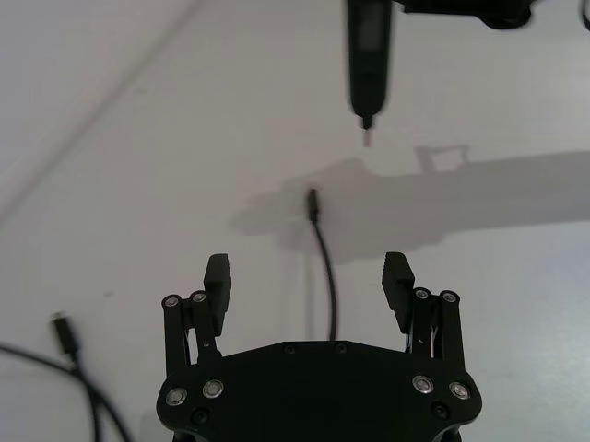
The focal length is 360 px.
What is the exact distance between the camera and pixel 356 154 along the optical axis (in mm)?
349

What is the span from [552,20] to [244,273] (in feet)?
1.883

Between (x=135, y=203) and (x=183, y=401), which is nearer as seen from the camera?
(x=183, y=401)

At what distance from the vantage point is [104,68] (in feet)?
1.537

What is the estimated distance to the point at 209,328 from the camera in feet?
0.453

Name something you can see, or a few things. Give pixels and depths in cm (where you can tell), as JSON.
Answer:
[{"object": "small black plug", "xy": [313, 203], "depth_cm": 30.8}, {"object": "data cable", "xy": [331, 287]}]

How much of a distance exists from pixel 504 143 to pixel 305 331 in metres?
0.267

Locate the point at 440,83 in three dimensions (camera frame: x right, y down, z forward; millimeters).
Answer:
(174, -166, 429)

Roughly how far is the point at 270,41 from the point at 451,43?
26.2 centimetres

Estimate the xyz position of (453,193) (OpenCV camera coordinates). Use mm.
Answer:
(134, -24, 304)

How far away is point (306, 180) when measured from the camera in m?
0.329

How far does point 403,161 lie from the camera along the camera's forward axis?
1.107ft

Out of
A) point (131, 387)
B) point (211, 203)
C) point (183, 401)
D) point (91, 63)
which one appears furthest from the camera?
point (91, 63)

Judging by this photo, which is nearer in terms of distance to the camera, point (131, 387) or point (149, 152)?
point (131, 387)

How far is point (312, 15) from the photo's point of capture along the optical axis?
621 millimetres

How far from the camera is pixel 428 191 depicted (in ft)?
1.012

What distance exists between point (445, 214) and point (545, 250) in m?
0.072

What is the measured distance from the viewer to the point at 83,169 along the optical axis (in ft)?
1.243
